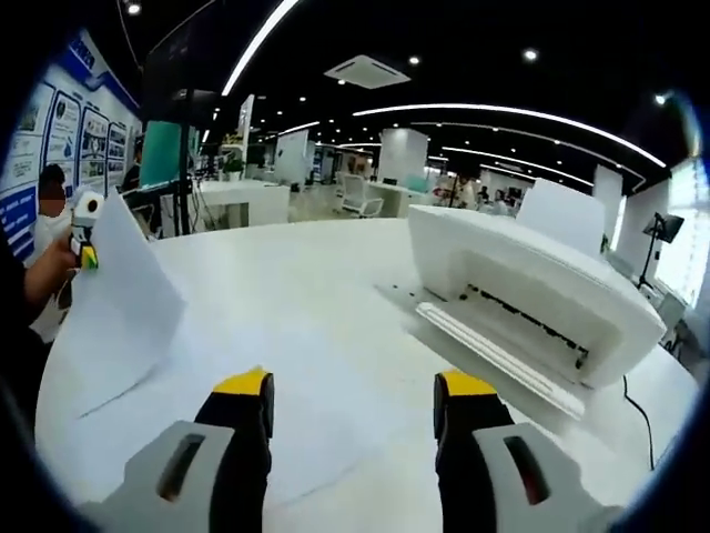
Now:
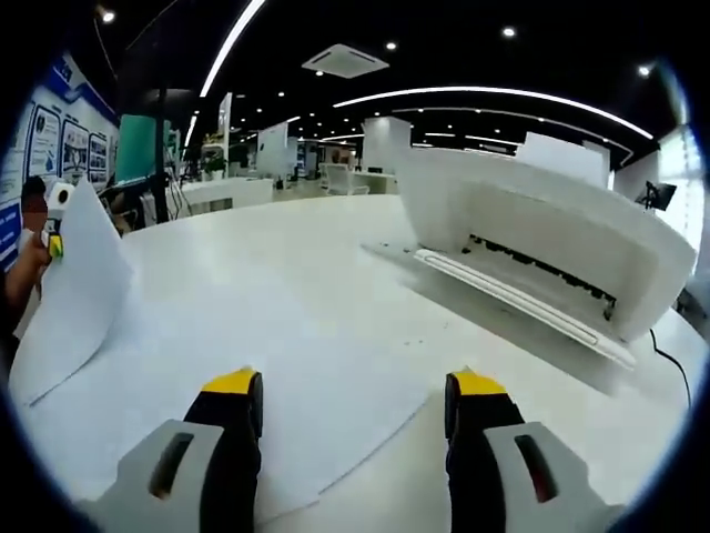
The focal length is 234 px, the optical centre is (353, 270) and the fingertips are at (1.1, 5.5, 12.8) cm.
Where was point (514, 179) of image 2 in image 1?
[506, 252]
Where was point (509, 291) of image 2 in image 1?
[491, 349]
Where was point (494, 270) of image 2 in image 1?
[484, 321]
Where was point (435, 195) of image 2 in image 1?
[439, 251]
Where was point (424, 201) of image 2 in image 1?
[430, 253]
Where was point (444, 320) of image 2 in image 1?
[437, 367]
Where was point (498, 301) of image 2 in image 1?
[481, 358]
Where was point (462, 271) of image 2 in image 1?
[455, 328]
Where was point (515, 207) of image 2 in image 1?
[506, 270]
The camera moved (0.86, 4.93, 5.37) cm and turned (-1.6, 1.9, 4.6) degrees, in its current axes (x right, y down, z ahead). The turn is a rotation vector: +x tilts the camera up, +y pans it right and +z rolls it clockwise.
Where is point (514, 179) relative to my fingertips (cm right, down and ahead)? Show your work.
In image 1: (506, 252)
Lens distortion: too large to triangulate
Depth ≈ 17.5 cm
Right of the camera ≈ 15.5 cm
Down from the camera ≈ -8.8 cm
Offset = (right, down, depth) − fingertips = (15.5, -8.8, 17.5) − (1.1, 5.5, 12.8) = (14.4, -14.3, 4.7) cm
Would the fingertips close on that exact spot? no
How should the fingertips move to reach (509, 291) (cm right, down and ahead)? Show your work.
In image 1: (491, 349)
Lens distortion: too large to triangulate
Depth ≈ 17.7 cm
Right of the camera ≈ 14.1 cm
Down from the camera ≈ 1.9 cm
Offset = (right, down, depth) − fingertips = (14.1, 1.9, 17.7) − (1.1, 5.5, 12.8) = (13.0, -3.6, 4.9) cm
Would the fingertips close on that exact spot? no
